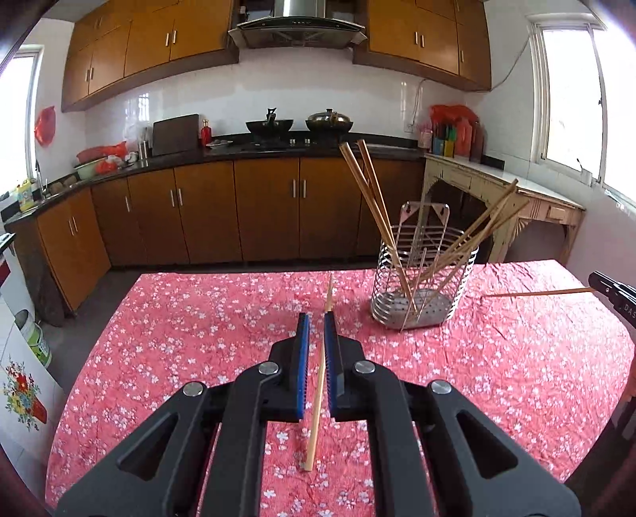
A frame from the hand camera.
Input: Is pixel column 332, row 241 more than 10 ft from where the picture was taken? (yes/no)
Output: No.
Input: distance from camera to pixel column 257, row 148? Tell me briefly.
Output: Maybe 4.4 ft.
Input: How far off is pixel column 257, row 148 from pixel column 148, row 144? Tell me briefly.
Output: About 3.5 ft, straight-line.
